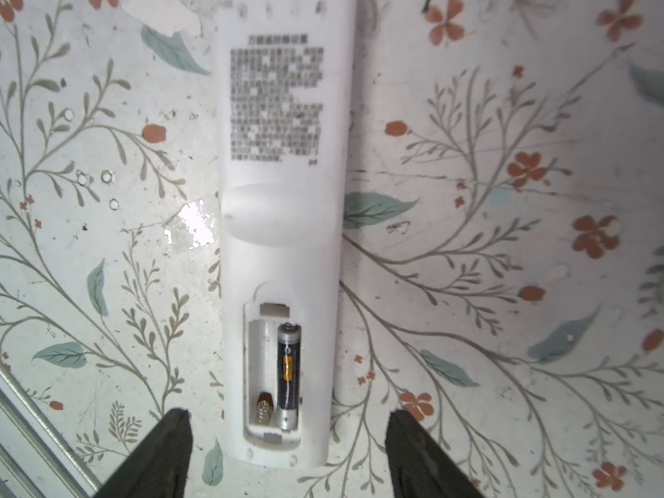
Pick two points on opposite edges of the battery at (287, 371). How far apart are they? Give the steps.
Physical size: about 4.5 cm
Edges: (285, 430), (289, 323)
Apparent size = sqrt((289 - 285)^2 + (430 - 323)^2) = 107 px
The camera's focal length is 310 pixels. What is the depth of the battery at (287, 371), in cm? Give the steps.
Depth = focal length * physical size / apparent size = 310 * 4.5 / 107 = 13.0 cm
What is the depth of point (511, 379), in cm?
13.5
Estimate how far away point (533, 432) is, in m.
0.138
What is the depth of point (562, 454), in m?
0.139
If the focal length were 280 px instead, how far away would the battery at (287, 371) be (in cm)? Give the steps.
Depth = focal length * physical size / apparent size = 280 * 4.5 / 107 = 11.8 cm
